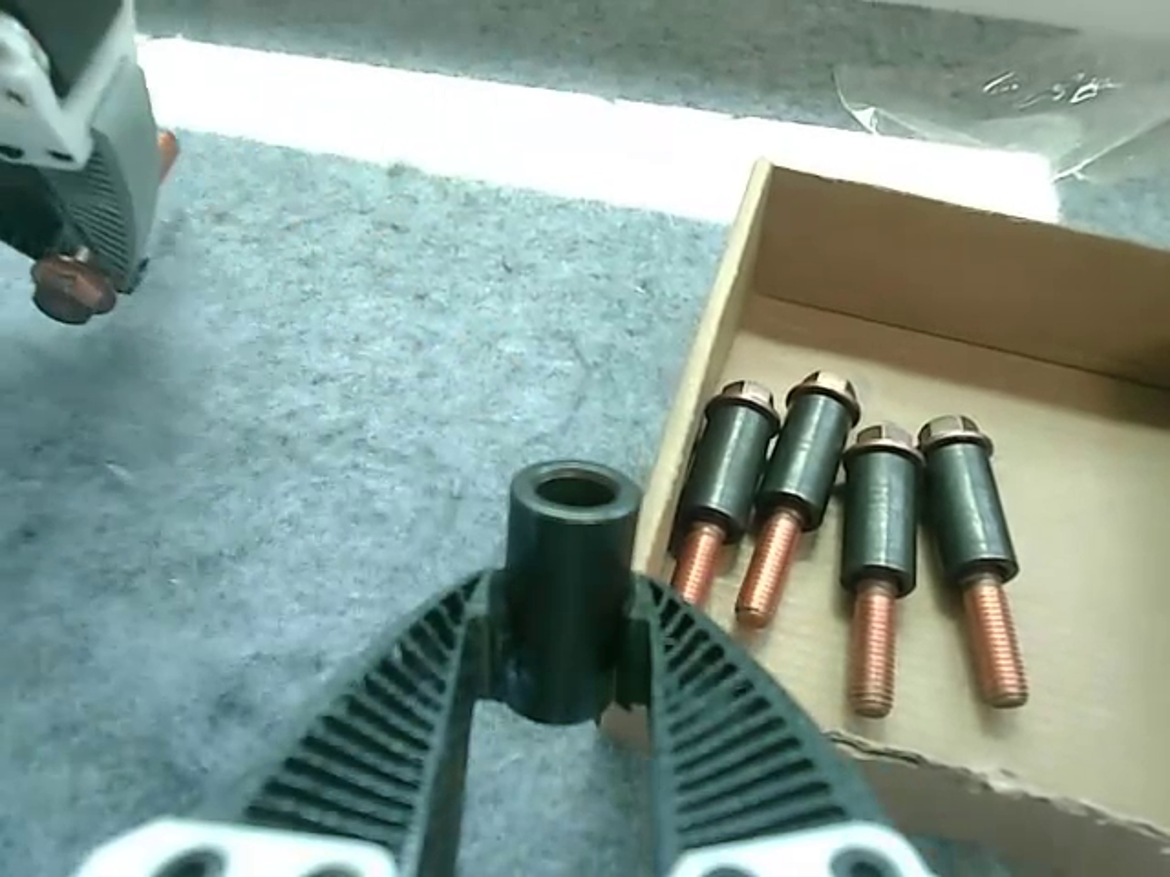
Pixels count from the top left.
<question>How wide is the upright black sleeve from the gripper's point of view? Reply in plain English.</question>
<answer>roughly 0.017 m</answer>
<question>longest dimension the upright black sleeve
Reply in plain English.</question>
<answer>Best guess, 0.038 m.</answer>
